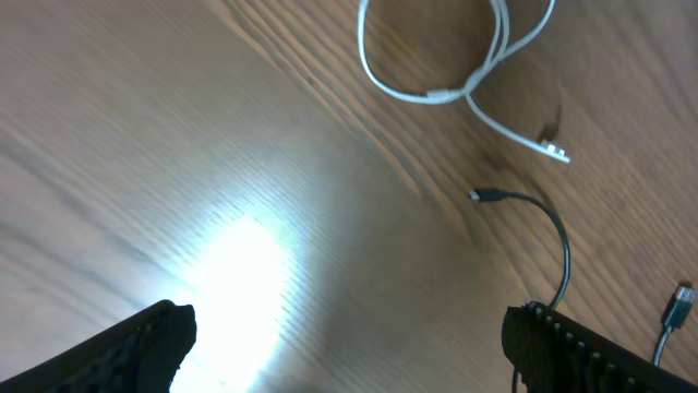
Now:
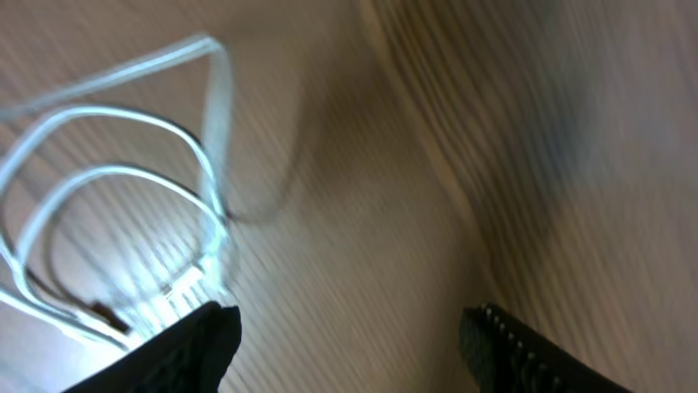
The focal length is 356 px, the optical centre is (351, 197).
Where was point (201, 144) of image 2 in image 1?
out of view
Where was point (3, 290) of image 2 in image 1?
out of view
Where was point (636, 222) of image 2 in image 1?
out of view
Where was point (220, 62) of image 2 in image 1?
out of view
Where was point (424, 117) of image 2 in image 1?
out of view
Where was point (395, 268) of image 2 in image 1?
[148, 45]
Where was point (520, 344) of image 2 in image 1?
on the gripper
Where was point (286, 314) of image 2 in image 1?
[82, 107]
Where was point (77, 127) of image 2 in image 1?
out of view
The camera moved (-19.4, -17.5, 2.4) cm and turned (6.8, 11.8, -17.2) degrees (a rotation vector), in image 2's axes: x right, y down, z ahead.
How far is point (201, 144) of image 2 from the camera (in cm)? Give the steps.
Same point in image 1: out of view, so can't triangulate
Depth by eye ~ 18.9 cm
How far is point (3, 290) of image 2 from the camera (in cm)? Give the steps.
Same point in image 1: out of view, so can't triangulate
Depth by eye ~ 18.0 cm
